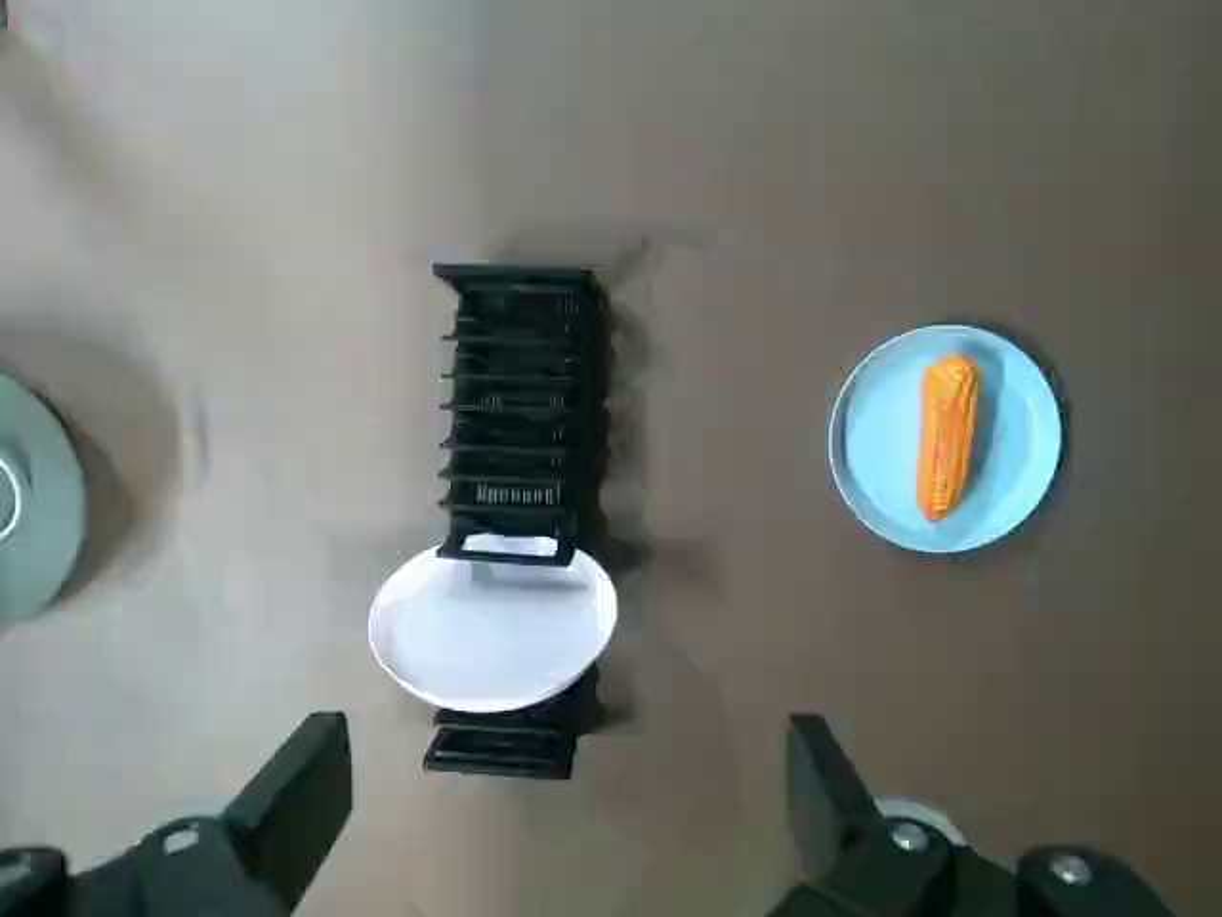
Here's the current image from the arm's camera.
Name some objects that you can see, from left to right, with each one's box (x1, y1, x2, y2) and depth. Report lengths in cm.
- green round lid: [0, 374, 86, 627], 62.3 cm
- white plate: [369, 535, 617, 713], 56.7 cm
- black dish rack: [424, 264, 611, 779], 59.4 cm
- light blue plate: [829, 325, 1062, 554], 61.5 cm
- orange corn cob: [916, 353, 980, 522], 56.7 cm

